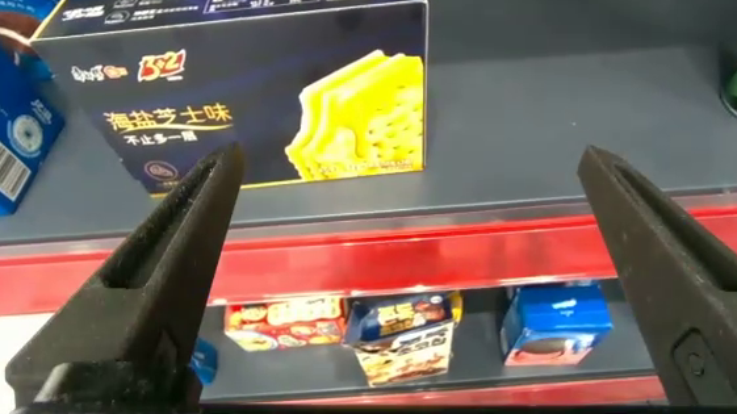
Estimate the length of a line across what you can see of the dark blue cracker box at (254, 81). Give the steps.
Actual span ~ 15.5 cm
Edges: (74, 99), (424, 66)
Span in pixels = sqrt((424 - 74)**2 + (99 - 66)**2) = 352 px
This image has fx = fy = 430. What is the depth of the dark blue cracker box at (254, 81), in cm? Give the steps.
Distance = focal length * actual span / span in pixels = 430 * 15.5 / 352 = 18.9 cm
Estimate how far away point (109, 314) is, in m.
0.07
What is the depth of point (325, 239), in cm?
22.5
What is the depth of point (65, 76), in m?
0.18
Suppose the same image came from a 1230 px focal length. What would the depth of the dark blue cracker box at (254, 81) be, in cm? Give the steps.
Distance = focal length * actual span / span in pixels = 1230 * 15.5 / 352 = 54.2 cm
